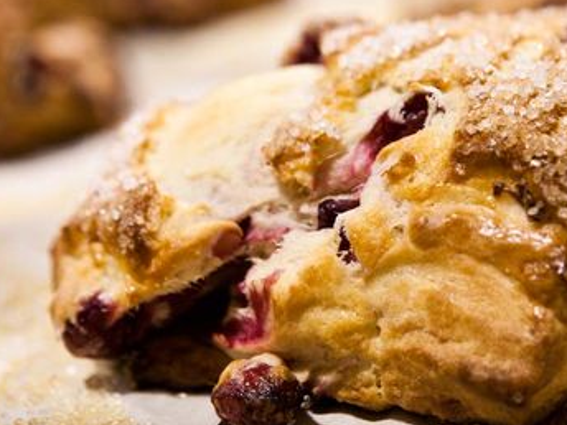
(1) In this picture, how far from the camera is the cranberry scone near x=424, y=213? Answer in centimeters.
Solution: 21.7
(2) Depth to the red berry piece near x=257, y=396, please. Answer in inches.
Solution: 8.6
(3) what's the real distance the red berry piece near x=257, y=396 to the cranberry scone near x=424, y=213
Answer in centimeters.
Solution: 3.1
